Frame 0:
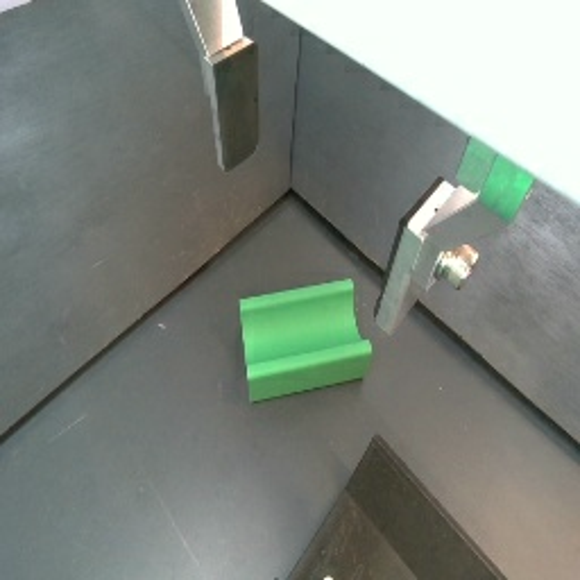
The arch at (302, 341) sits 30.4 cm from the camera.
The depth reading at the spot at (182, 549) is 24.8 cm.
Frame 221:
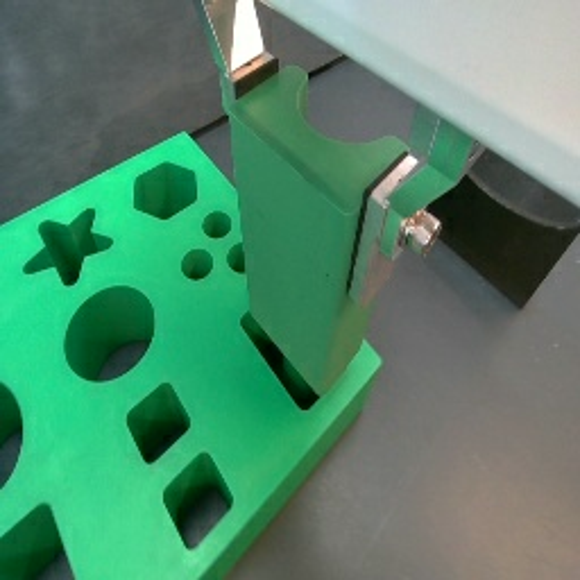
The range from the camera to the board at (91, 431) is 18.7 cm.
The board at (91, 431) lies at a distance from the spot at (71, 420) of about 1.3 cm.
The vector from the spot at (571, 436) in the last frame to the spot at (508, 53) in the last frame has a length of 28.3 cm.
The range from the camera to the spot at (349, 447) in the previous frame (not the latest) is 28.2 cm.
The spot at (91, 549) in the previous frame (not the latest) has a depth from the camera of 24.8 cm.
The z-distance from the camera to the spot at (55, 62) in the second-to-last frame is 28.5 cm.
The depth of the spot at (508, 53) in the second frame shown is 6.0 cm.
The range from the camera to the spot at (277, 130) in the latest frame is 12.4 cm.
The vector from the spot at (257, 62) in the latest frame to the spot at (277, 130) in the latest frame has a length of 2.7 cm.
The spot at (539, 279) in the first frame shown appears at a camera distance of 28.9 cm.
